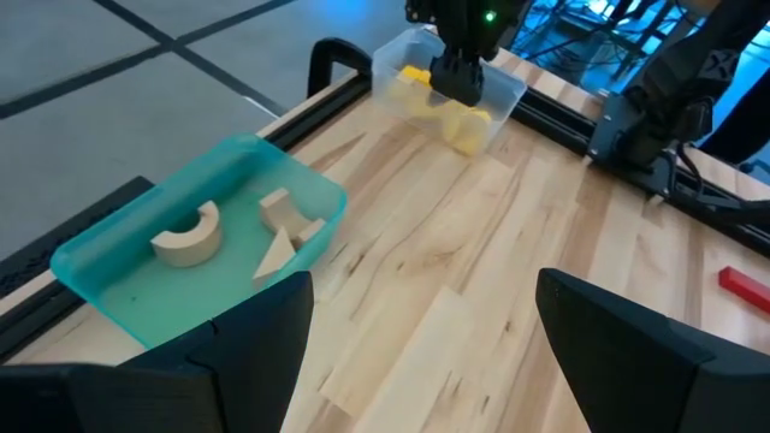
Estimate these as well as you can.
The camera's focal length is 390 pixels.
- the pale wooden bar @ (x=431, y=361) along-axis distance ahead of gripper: 17.8cm
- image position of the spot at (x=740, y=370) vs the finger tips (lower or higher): Lower
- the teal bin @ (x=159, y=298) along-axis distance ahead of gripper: 17.7cm
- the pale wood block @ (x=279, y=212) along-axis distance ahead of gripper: 25.1cm
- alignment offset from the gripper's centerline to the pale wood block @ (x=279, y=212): Left 11.4cm; down 6.2cm
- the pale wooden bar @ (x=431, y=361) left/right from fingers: Right 2.6cm
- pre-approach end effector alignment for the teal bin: Left 19.7cm; down 11.1cm
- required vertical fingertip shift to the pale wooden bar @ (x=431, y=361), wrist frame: Down 17.3cm
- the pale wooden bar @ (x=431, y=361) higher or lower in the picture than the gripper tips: Lower
